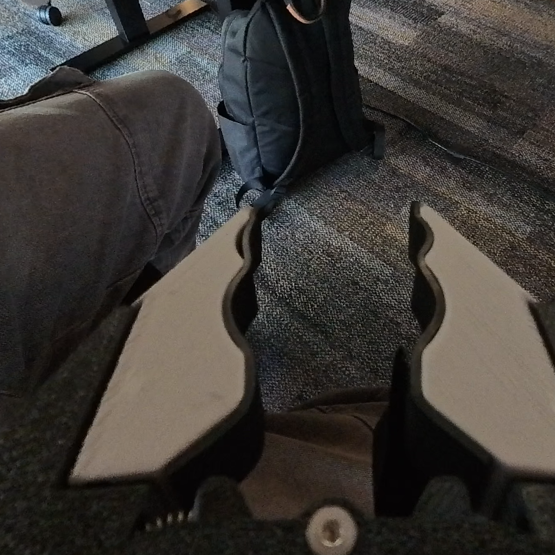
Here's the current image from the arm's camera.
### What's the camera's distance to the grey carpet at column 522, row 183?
~102.8 centimeters.

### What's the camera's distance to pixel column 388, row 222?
~101.4 centimeters.

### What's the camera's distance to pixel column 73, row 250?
~39.2 centimeters.

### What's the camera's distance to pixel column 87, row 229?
~40.1 centimeters.

